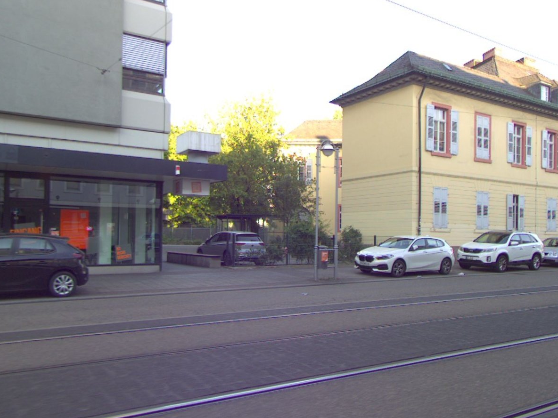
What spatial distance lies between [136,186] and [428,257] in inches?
457

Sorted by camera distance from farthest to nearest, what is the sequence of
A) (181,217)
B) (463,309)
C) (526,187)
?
(181,217), (526,187), (463,309)

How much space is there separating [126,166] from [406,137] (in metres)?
14.8

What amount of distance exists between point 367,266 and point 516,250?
8251 millimetres

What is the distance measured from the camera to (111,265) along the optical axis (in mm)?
15596

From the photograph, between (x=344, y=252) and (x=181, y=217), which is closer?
(x=344, y=252)

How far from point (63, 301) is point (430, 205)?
19149mm

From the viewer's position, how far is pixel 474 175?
1032 inches

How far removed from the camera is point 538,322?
24.0ft

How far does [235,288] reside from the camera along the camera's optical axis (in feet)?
40.5

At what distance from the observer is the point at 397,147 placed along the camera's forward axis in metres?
24.2

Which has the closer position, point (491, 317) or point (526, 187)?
point (491, 317)

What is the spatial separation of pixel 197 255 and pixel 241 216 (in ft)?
66.4

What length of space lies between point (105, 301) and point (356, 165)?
19220 millimetres

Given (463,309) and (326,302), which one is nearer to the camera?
(463,309)

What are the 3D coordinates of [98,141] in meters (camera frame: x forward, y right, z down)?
(15.47, -6.11, -2.17)

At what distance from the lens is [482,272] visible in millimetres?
18412

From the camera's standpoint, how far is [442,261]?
18.5 m

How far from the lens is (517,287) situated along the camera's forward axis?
12.1 meters

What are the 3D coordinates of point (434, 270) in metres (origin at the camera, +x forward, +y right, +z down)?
(18.27, 6.03, 2.33)

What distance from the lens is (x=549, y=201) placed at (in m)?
30.4

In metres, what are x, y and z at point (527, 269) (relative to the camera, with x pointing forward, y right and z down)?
(20.10, 10.50, 2.49)

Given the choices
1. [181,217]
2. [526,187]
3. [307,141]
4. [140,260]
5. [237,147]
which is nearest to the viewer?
[140,260]
